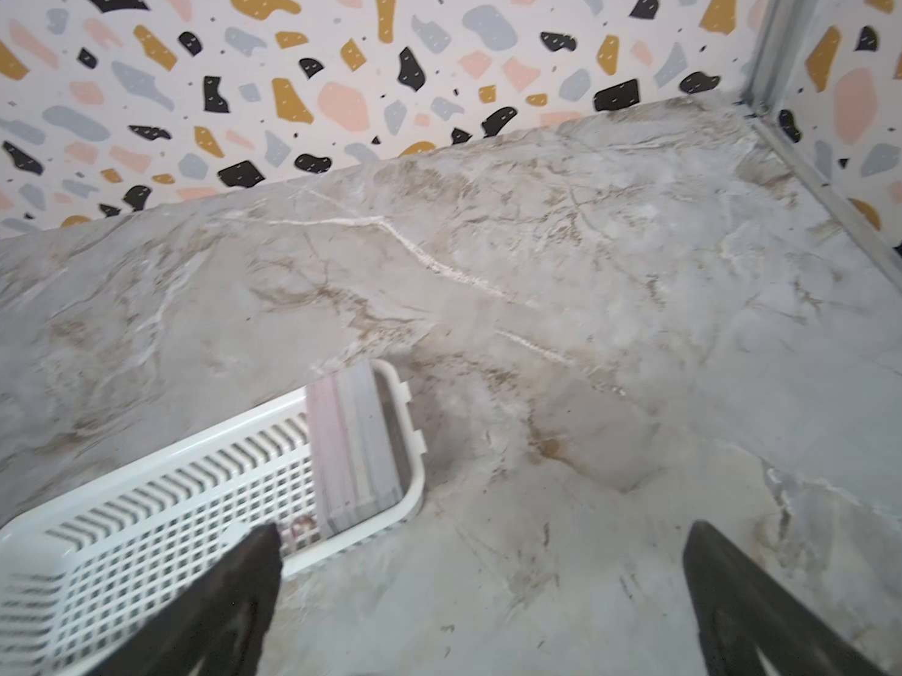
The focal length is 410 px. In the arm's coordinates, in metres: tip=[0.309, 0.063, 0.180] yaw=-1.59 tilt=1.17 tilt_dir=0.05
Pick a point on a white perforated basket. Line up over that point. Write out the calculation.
White perforated basket: pixel (88, 561)
Going straight down, the gripper lands at: (538, 622)
Gap right in the picture ≈ -0.304 m
Gap up in the picture ≈ 0.034 m
Picture right, in the arm's axes = (cos(yaw), sin(yaw)) = (cos(-1.59), sin(-1.59)) = (-0.019, -1.000)
Picture up, in the arm's axes = (-sin(yaw), cos(yaw)) = (1.000, -0.019)
Move = gap right × picture right + gap up × picture up = -0.304 × (-0.019, -1.000) + 0.034 × (1.000, -0.019) = (0.040, 0.303) m
New position = tip + move = (0.309, 0.063) + (0.040, 0.303) = (0.349, 0.366) m
Length of the move = √(0.040² + 0.303²) = 0.306 m
Already lined up (within 0.02 m)? 0.306 ≥ 0.02, so no
